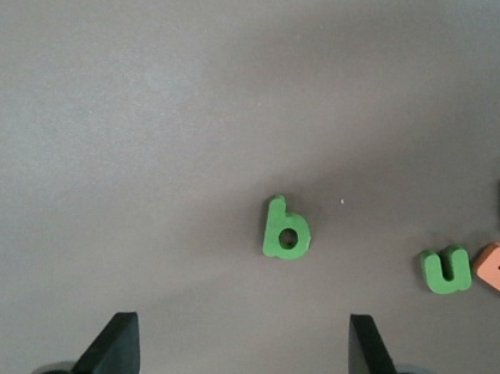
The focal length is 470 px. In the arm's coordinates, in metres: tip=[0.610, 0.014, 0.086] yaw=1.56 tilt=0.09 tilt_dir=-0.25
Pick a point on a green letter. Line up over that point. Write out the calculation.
Green letter: at (287, 231)
Spot straight below the gripper: (256, 256)
Error right in the picture ≈ 0.017 m
Error up in the picture ≈ 0.015 m
Picture right, in the arm's axes = (cos(yaw), sin(yaw)) = (cos(1.56), sin(1.56)) = (0.011, 1.000)
Picture up, in the arm's axes = (-sin(yaw), cos(yaw)) = (-1.000, 0.011)
Move = error right × picture right + error up × picture up = 0.017 × (0.011, 1.000) + 0.015 × (-1.000, 0.011) = (-0.015, 0.017) m
Goal = tip + move = (0.610, 0.014) + (-0.015, 0.017) = (0.595, 0.031) m
Length of the move = √((-0.015)² + 0.017²) = 0.023 m
Lined up to begin with (within 0.02 m)? 0.023 ≥ 0.02, so no
